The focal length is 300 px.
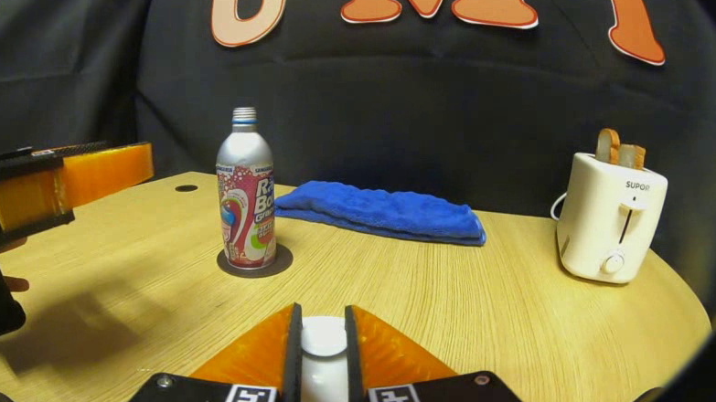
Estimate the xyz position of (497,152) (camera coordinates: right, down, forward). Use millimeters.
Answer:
(255, -95, 478)

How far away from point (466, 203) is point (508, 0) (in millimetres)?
446

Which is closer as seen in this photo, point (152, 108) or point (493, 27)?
point (493, 27)

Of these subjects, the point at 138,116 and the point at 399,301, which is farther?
the point at 138,116

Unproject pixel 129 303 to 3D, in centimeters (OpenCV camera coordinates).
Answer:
(-22.0, 12.3, 20.7)

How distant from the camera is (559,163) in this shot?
439 millimetres

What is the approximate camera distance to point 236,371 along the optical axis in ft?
0.276

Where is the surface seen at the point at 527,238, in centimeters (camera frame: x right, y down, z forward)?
(28.8, 7.4, 43.3)

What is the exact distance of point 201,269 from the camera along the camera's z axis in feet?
0.966

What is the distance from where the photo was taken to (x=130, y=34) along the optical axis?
0.574 m

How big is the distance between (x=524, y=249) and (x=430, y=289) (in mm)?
198

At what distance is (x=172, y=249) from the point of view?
32.7 centimetres

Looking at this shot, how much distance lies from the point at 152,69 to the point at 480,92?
95.5 centimetres

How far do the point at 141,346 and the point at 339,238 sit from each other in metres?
0.309

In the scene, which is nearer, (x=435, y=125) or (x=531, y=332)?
(x=531, y=332)

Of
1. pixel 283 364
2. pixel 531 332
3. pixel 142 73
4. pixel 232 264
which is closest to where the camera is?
pixel 283 364

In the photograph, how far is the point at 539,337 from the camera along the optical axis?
0.673ft

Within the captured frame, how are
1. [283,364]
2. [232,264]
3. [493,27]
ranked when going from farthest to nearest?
[493,27]
[232,264]
[283,364]

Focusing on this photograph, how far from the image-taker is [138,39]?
61.6 cm

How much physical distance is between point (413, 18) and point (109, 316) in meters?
0.659

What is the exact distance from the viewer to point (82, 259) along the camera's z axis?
25.1cm

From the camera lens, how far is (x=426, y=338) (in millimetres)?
224

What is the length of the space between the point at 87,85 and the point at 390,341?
0.960m
